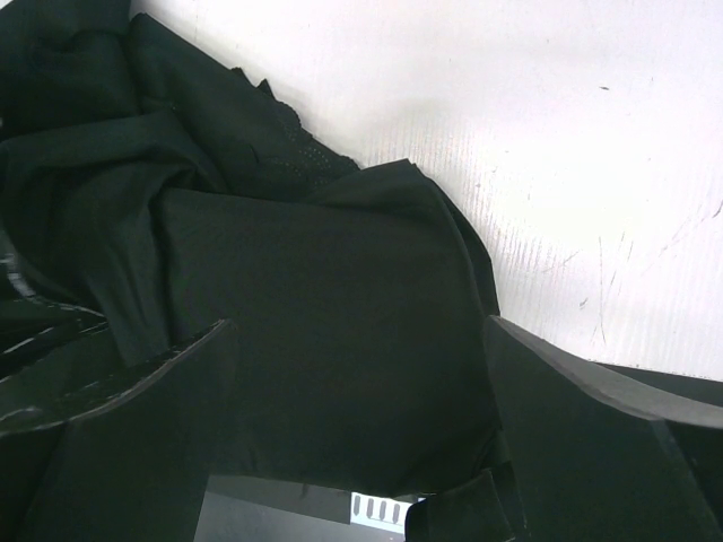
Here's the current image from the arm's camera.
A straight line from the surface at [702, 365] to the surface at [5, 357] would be 17.3 inches long.
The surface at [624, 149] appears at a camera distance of 11.1 inches.
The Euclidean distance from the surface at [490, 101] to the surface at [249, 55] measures 6.8 inches.
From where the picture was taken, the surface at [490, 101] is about 11.5 inches away.
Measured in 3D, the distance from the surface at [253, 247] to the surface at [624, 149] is 10.0 inches.
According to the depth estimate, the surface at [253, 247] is 12.2 inches from the camera.
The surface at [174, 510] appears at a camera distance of 4.0 inches.
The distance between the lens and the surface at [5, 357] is 10.0 inches.
